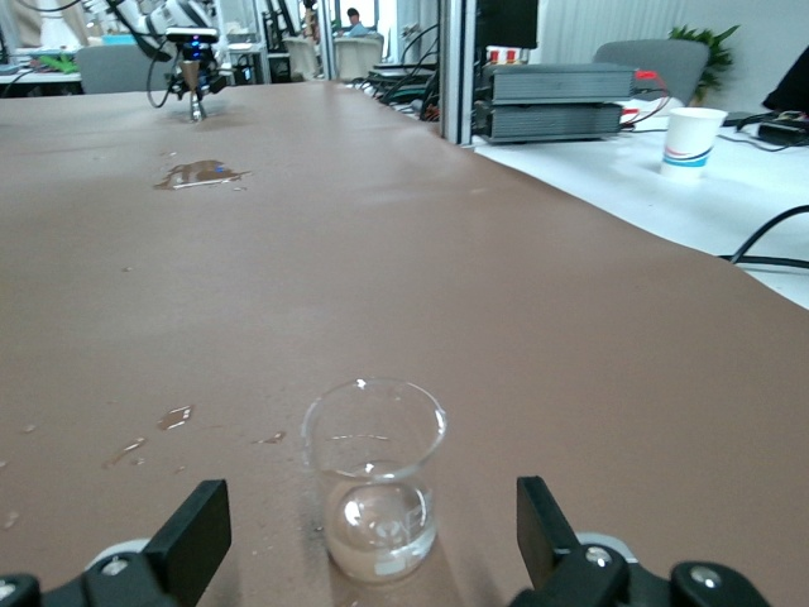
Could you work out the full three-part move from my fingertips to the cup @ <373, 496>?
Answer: 0.3 centimeters to the left, 2.8 centimeters down, 4.4 centimeters forward
